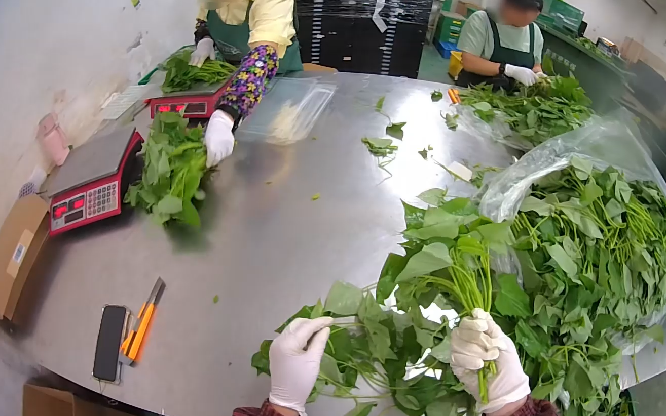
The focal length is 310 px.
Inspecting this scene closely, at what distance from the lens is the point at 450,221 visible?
1.176 feet

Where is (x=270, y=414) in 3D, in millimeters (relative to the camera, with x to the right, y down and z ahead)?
(-87, 243, 310)

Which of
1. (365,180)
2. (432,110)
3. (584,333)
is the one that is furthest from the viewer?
(432,110)

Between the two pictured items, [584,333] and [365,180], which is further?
[365,180]

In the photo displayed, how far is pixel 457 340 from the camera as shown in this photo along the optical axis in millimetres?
306

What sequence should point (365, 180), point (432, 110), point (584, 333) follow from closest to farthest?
point (584, 333) → point (365, 180) → point (432, 110)

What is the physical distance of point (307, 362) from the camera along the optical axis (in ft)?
1.122

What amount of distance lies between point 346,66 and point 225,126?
6.554ft

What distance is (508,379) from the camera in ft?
0.838

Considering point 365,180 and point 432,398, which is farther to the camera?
point 365,180

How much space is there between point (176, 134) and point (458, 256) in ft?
2.367

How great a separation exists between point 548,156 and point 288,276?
23.75 inches

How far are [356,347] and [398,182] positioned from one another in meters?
0.446

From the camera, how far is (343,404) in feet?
1.437

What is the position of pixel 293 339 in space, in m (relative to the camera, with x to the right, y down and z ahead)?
(-0.051, 0.154, 0.347)

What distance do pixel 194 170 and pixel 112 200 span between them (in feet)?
0.954

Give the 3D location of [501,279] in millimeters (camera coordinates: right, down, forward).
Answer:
(298, 124, 484)

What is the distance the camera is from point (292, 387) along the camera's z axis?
0.324 m

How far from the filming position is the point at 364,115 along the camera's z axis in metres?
0.997

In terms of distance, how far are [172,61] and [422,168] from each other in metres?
0.943

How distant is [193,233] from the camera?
691mm

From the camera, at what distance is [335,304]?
21.50 inches
